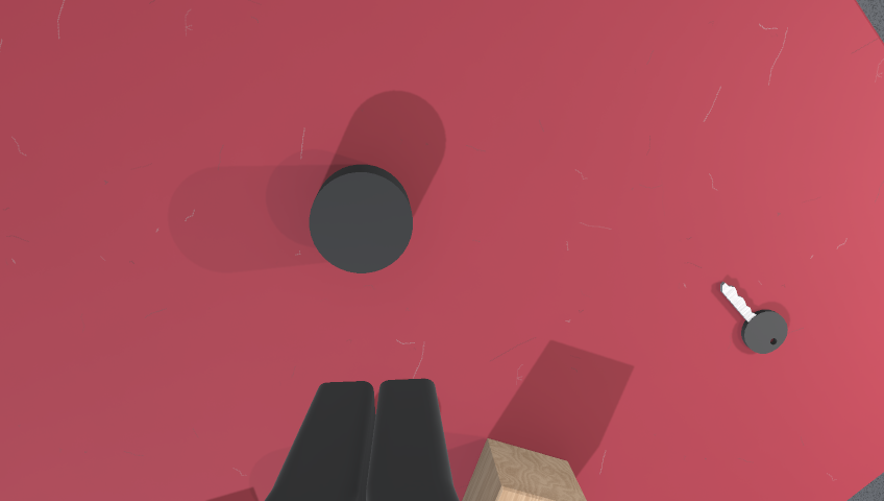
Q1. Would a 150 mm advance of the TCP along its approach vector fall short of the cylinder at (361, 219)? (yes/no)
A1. yes

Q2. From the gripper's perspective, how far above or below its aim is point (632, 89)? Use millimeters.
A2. up 39 mm

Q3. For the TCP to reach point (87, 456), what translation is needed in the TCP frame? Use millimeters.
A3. left 181 mm, down 158 mm, forward 248 mm

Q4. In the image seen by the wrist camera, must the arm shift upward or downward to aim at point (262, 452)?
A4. down

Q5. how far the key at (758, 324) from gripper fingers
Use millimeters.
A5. 348 mm

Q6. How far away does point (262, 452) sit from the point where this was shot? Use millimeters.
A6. 404 mm

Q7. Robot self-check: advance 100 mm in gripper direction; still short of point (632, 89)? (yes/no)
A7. yes

